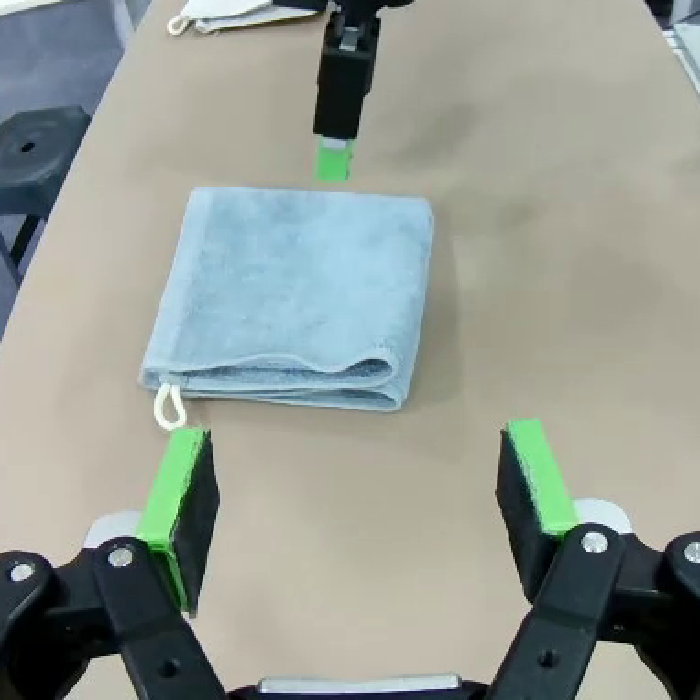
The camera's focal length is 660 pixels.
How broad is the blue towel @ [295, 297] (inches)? 7.1
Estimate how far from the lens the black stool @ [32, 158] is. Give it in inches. 52.7
